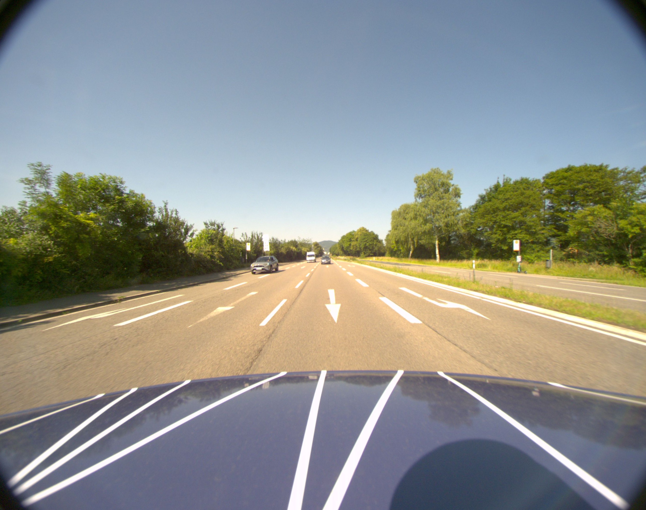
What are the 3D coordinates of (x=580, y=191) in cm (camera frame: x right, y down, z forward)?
(3121, -802, 2764)

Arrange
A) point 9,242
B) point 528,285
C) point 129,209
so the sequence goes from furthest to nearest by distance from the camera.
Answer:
point 528,285, point 129,209, point 9,242

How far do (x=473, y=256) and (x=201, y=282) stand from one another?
4659cm

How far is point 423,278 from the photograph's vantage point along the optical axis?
13.7m

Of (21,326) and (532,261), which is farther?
(532,261)

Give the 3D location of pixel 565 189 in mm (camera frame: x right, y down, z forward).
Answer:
(29726, -8340, 28004)

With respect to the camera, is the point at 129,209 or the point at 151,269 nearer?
the point at 129,209

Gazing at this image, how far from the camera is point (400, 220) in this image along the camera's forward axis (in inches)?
2177

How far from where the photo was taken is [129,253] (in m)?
12.6

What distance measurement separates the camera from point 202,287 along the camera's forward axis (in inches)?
550

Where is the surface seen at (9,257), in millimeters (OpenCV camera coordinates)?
(-10906, -15, 7866)

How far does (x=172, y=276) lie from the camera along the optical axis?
1633 cm

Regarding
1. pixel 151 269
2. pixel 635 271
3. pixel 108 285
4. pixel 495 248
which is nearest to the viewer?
pixel 108 285

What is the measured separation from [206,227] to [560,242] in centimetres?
4806

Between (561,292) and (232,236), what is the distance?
32.0 metres

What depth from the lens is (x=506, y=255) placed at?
35691 millimetres

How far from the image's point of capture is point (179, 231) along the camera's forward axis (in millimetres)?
16516

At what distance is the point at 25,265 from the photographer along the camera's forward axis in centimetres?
813

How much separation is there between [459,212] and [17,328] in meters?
49.2

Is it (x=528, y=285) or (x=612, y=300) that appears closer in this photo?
(x=612, y=300)

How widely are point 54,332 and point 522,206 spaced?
45505 mm

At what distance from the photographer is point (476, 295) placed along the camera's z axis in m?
8.56

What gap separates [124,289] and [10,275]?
4.27m
